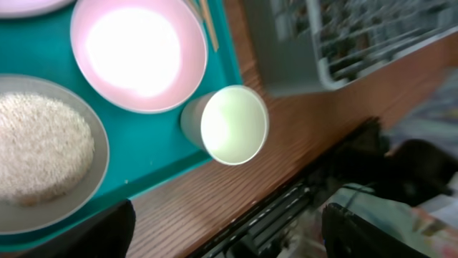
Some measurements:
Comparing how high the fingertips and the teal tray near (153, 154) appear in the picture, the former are lower.
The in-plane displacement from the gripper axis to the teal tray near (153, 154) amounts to 8.9 cm left and 7.4 cm down.
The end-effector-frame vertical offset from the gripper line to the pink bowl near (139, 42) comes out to 4.7 cm up.
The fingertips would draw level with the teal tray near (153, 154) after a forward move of 16.1 cm.
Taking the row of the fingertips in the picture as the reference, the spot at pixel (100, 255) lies below it.
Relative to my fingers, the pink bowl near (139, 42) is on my left.
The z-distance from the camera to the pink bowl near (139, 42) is 24.4 cm.
